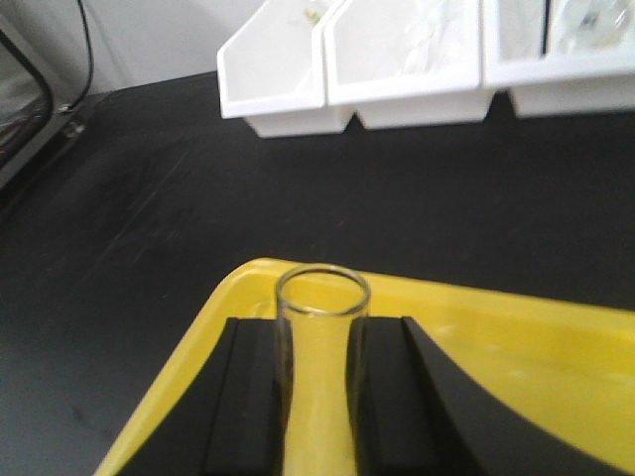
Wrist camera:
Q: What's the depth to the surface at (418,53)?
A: It's roughly 53.4 cm from the lens.
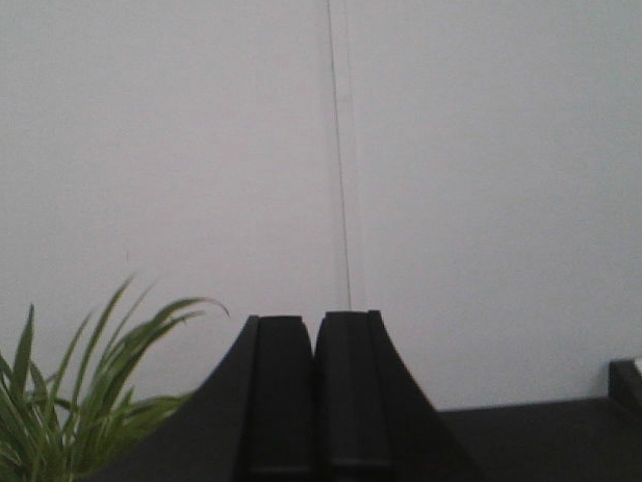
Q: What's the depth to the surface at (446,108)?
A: It's roughly 84.2 cm from the lens.
